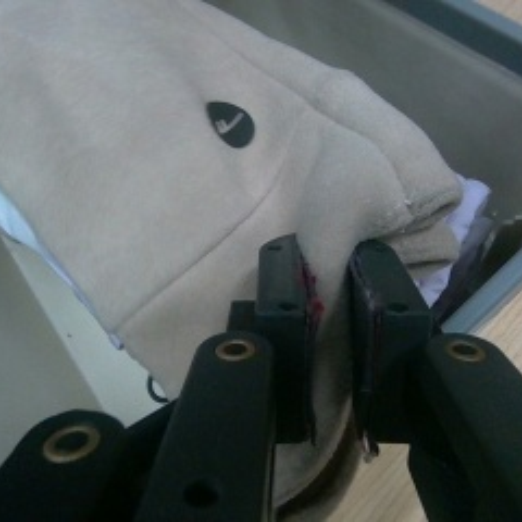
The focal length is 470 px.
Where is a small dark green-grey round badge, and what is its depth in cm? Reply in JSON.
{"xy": [231, 120], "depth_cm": 12.9}
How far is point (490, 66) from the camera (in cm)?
13.1
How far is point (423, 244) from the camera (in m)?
0.105
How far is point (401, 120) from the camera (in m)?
0.122
